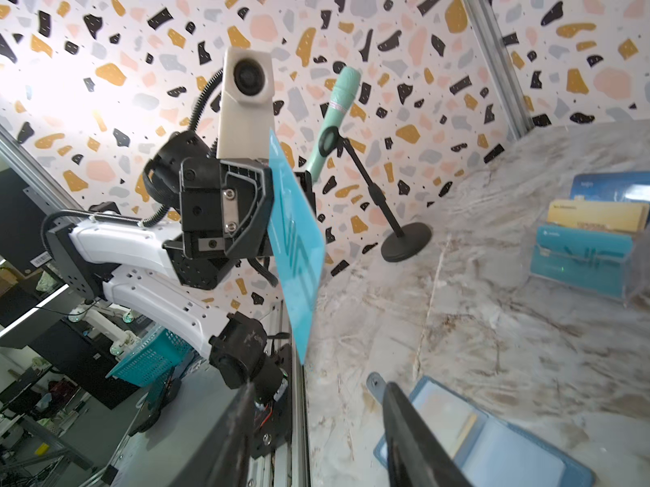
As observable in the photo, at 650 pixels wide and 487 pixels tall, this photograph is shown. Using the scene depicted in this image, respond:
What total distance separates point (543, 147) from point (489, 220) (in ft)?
0.756

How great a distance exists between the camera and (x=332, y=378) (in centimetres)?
43.8

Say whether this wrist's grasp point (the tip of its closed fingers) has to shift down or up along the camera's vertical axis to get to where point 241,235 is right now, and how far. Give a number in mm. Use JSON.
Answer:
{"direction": "up", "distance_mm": 54}

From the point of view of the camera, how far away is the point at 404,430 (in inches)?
2.84

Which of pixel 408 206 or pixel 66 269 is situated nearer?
pixel 66 269

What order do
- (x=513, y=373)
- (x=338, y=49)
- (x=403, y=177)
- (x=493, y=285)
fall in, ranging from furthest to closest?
(x=403, y=177), (x=338, y=49), (x=493, y=285), (x=513, y=373)

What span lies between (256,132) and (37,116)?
750 mm

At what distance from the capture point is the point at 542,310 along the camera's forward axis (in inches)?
12.70

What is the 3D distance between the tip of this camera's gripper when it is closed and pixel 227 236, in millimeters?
122

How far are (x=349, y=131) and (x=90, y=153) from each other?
0.627m

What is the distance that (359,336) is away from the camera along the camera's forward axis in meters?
0.476

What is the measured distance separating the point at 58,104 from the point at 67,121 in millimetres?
37

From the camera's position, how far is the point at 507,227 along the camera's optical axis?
1.522 ft

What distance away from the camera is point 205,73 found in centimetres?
62.5

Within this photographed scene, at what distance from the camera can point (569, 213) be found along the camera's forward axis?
33.5 cm

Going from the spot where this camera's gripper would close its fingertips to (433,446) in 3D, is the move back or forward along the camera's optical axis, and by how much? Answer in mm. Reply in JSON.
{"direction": "back", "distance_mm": 28}

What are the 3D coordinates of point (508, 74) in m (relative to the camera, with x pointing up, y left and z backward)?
(0.375, -0.430, -0.651)

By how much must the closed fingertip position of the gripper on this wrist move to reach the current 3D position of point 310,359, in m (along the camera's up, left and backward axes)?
(-0.153, 0.025, -0.417)

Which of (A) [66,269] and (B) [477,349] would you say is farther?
(A) [66,269]

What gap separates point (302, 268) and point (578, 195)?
412 millimetres

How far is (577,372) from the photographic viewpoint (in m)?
0.260

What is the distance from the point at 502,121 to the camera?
0.709 m

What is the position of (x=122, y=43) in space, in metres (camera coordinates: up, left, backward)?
(0.419, 0.452, -0.591)

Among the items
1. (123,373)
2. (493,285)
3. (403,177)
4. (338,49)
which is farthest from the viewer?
(123,373)

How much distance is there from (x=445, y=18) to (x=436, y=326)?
2.147 feet

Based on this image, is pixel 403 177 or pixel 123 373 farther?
pixel 123 373

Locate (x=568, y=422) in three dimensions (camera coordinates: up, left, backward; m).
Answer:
(-0.141, -0.205, -0.237)
